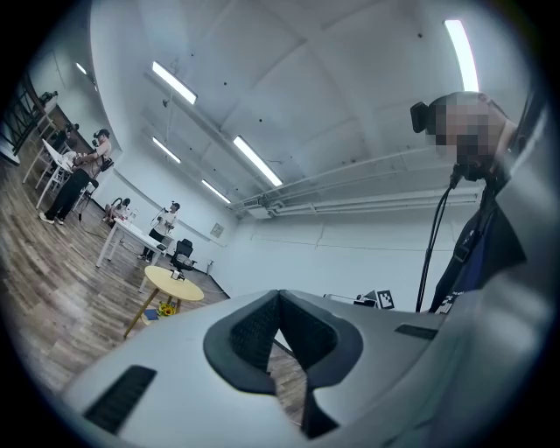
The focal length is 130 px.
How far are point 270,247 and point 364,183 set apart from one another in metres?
3.284

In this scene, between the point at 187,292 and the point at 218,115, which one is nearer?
the point at 187,292

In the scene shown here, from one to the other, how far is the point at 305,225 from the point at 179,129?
5.189 metres

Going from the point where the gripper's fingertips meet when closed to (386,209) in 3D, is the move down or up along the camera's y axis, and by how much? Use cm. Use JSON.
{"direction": "up", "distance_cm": 27.1}

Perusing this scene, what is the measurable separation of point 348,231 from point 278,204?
2166mm

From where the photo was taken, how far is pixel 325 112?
206.1cm

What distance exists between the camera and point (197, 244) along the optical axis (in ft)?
17.769

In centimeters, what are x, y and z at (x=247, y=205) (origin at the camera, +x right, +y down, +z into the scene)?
(-125.8, -60.2, 477.9)

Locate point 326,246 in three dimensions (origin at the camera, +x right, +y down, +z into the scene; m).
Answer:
(1.052, 0.576, 2.913)

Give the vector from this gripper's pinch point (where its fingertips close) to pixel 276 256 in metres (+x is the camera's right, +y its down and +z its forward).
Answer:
(-0.127, 0.967, 3.589)

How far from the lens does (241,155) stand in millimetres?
3487

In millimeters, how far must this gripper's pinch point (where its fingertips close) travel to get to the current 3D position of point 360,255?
2753

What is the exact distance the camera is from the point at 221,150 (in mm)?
3606

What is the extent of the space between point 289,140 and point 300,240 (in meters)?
2.559

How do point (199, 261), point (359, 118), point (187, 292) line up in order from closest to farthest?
point (187, 292), point (359, 118), point (199, 261)

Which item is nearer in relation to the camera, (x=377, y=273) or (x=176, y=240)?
(x=377, y=273)

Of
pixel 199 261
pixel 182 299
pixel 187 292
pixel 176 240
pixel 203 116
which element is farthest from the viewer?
pixel 199 261

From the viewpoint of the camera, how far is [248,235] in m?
5.416

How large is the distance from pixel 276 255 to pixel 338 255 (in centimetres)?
175.9

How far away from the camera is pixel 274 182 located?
2.890m

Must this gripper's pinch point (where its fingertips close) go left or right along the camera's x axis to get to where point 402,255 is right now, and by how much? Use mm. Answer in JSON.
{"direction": "right", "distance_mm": 2087}

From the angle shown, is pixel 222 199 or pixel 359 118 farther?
pixel 222 199

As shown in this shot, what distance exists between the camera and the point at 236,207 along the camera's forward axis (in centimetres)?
607.3

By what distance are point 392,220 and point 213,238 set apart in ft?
22.057

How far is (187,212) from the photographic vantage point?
5.135 m

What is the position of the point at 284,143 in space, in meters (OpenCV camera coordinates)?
(0.092, -1.918, 2.982)

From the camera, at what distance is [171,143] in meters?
3.586
